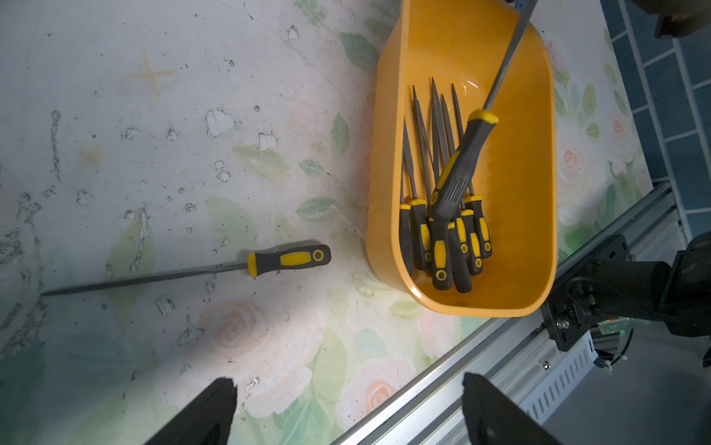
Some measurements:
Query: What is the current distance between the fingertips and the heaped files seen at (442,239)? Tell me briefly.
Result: Approximately 150 millimeters.
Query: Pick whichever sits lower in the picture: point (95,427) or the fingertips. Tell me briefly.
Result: Point (95,427) is lower in the picture.
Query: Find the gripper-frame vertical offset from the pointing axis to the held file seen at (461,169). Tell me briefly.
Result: Nudge it 44 millimeters up.
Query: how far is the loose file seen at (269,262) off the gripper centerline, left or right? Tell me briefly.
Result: That's 57 millimeters left.
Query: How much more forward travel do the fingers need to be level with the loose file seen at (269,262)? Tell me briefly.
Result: The loose file seen at (269,262) is 88 millimeters ahead.
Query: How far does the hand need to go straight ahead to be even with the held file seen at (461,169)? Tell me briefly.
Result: 125 millimeters from the fingertips.
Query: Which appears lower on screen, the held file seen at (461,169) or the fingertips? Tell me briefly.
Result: In the photo, the fingertips appear lower than the held file seen at (461,169).
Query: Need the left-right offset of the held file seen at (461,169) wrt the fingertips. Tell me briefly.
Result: Looks like 85 millimeters right.
